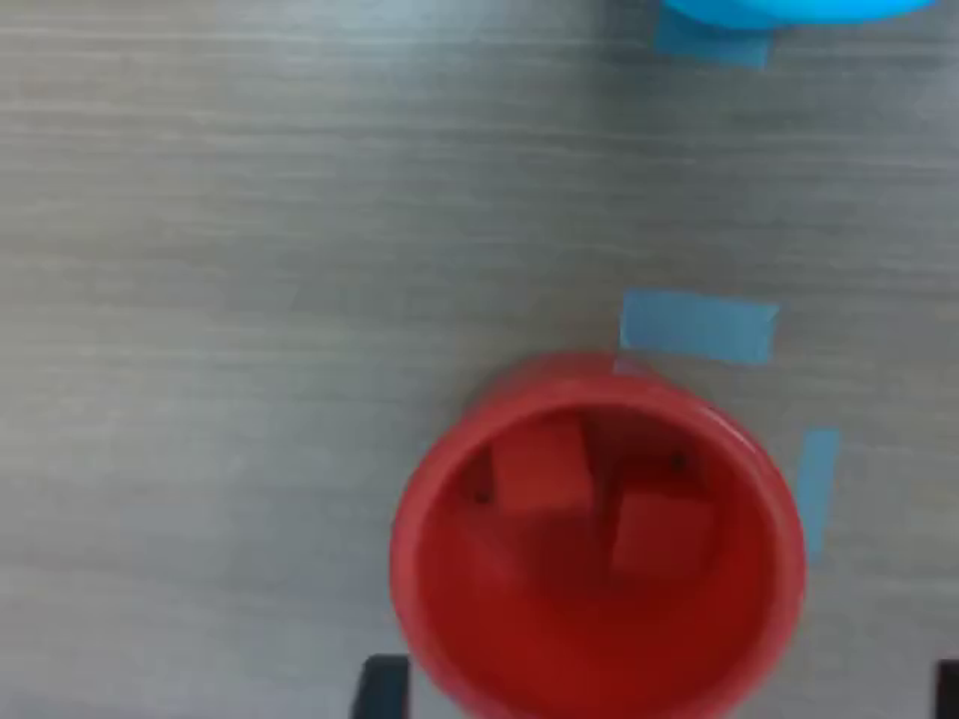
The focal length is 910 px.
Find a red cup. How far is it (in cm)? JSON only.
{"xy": [604, 568], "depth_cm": 28.1}
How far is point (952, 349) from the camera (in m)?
0.268
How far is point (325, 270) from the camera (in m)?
0.272
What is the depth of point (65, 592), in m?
0.302
